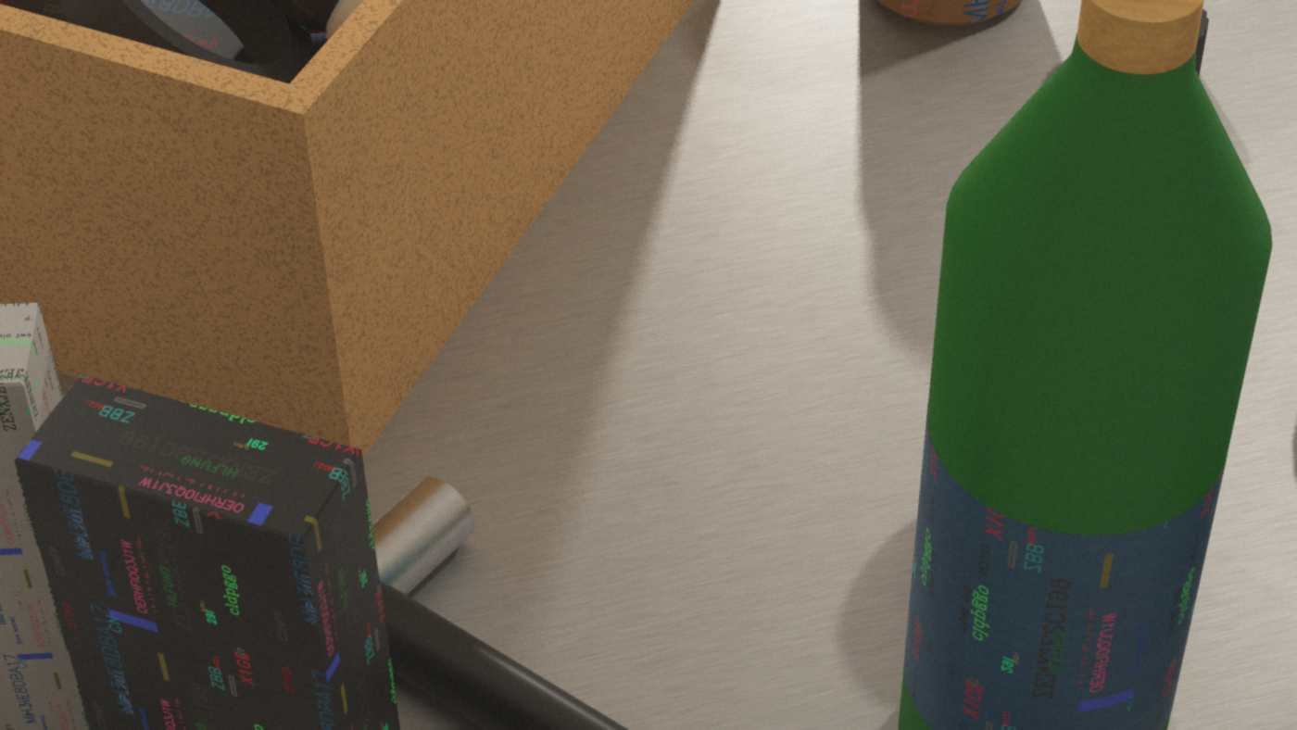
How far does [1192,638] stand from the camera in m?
0.860

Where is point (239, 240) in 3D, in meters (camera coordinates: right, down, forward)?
(-0.144, -0.044, 0.863)

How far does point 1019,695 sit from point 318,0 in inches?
14.51

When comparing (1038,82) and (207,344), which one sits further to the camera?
(1038,82)

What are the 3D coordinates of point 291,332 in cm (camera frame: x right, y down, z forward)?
(-12.9, -1.2, 88.5)

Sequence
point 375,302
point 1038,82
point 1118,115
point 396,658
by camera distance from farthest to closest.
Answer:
1. point 1038,82
2. point 375,302
3. point 396,658
4. point 1118,115

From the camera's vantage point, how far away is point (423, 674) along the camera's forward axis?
0.831 m

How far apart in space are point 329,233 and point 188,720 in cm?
18.6

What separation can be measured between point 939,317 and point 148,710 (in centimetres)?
27.3

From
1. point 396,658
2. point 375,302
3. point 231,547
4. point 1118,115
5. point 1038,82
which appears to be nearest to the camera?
point 1118,115

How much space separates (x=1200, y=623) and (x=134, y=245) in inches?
15.96

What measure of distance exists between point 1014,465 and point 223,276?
0.330m

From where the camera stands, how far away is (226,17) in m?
0.958

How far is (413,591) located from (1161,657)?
277 mm

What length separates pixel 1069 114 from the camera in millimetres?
627

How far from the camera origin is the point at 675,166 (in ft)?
3.444

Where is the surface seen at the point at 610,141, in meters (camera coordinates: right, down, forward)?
(-0.016, -0.097, 1.063)

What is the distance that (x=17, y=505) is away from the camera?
2.478 feet

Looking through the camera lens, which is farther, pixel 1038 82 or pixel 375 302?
pixel 1038 82

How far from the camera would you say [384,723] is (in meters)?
0.763

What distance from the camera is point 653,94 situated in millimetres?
1086

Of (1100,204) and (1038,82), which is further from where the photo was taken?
(1038,82)

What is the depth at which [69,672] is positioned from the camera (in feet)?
2.665
